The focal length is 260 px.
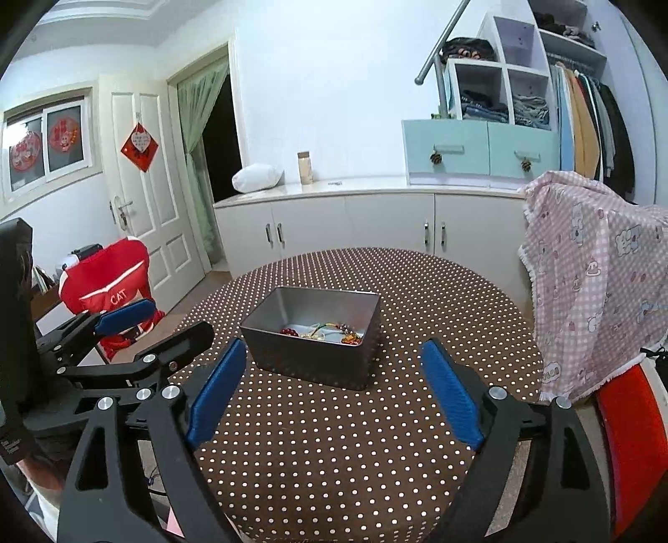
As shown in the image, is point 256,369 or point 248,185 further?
point 248,185

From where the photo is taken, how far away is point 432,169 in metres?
0.978

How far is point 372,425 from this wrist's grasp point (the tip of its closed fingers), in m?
0.144

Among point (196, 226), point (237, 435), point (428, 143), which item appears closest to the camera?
point (237, 435)

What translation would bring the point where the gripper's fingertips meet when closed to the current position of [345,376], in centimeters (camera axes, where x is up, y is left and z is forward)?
(-7.1, -1.1, 12.1)

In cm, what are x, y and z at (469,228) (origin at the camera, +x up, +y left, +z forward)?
(17.9, -55.6, 94.3)

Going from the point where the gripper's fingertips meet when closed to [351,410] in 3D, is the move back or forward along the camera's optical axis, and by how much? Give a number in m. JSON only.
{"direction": "forward", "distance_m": 0.105}

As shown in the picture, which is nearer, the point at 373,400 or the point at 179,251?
the point at 373,400

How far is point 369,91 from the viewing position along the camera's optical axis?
3.870 ft

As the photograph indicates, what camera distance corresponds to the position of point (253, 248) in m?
1.352

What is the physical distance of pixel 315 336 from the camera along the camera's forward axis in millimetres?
333

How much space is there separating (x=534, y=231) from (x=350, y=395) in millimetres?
1001

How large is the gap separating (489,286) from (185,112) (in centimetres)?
259.2

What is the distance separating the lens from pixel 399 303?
39.3cm

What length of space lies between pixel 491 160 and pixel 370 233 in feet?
2.089

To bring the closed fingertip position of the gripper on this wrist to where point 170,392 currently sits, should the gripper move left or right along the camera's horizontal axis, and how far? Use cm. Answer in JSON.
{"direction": "left", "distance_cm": 5.5}

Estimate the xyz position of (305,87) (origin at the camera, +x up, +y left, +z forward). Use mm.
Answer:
(1127, 169, 1274)

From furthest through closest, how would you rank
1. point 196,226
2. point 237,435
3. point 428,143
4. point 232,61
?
point 196,226
point 232,61
point 428,143
point 237,435

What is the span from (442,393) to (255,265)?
1.403 metres

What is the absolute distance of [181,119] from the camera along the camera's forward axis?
1789 millimetres

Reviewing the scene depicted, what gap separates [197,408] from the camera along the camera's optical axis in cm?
6.4

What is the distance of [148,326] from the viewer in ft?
2.806

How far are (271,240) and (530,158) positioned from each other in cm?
130.0

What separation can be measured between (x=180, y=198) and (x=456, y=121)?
220.7 centimetres

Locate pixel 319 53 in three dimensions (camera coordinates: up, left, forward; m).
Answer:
(1.317, 0.084, 1.137)

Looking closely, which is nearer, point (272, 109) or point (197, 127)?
point (272, 109)

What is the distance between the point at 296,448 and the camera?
19.9 centimetres
